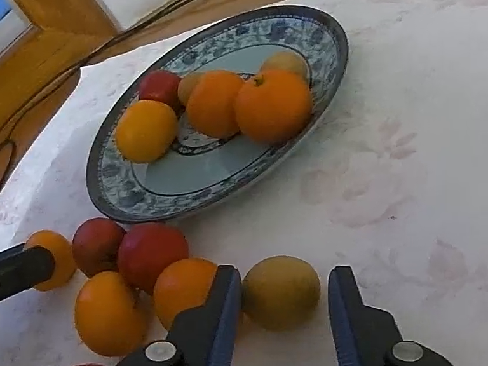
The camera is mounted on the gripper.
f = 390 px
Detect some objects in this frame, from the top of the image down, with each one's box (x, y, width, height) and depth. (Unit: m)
blue patterned plate: [86, 6, 262, 217]; 0.199 m
orange fruit: [234, 69, 79, 76]; 0.164 m
orange fruit: [186, 70, 57, 69]; 0.185 m
red apple: [138, 70, 44, 41]; 0.230 m
orange fruit: [114, 100, 64, 63]; 0.203 m
orange fruit: [152, 257, 65, 73]; 0.129 m
orange fruit: [74, 271, 74, 86]; 0.137 m

